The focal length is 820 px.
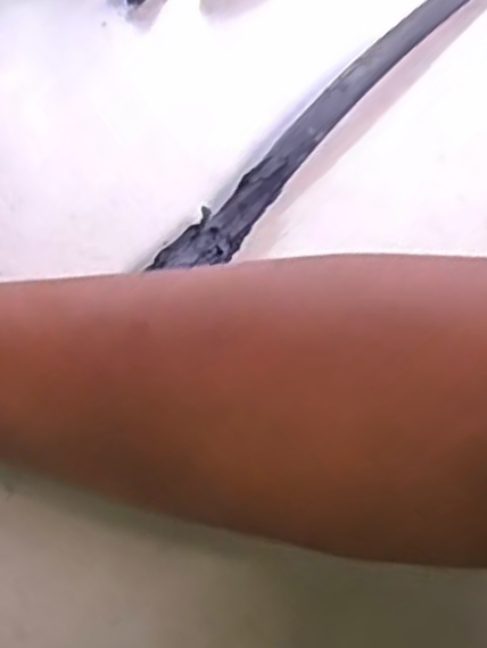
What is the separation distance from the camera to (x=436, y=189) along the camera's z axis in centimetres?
37.6

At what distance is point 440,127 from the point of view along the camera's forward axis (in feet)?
1.340

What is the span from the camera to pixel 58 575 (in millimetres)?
255

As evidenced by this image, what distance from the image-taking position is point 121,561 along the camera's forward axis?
0.257 metres

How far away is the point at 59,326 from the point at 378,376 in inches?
3.64

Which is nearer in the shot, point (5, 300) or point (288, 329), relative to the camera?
point (288, 329)

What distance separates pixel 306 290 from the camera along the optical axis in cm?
22.8

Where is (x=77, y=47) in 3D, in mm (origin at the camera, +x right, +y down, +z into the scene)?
(-92, -148, 459)

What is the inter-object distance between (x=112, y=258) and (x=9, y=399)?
121 mm

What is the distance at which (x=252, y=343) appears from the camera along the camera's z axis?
0.221 m

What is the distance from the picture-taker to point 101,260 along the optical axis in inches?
13.58

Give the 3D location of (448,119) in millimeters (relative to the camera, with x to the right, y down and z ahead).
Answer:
(92, -92, 415)

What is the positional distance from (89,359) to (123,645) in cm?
9.0

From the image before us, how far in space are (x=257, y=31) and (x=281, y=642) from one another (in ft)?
1.165

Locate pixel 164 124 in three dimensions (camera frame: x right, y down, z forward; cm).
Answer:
(-4.1, -9.6, 41.6)

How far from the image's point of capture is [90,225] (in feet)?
1.183

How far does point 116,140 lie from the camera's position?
40.5cm

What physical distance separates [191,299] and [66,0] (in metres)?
0.326
